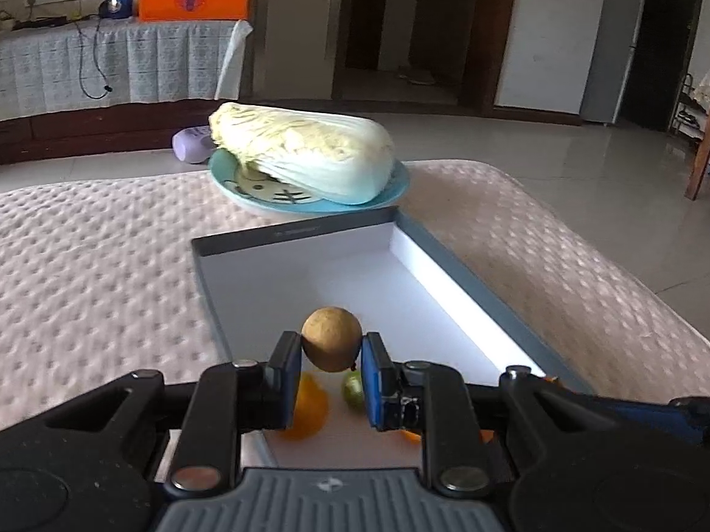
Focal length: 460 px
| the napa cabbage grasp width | 7.5 cm |
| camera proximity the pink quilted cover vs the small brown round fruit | The small brown round fruit |
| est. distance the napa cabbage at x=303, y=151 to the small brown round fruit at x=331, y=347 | 30.0 cm |
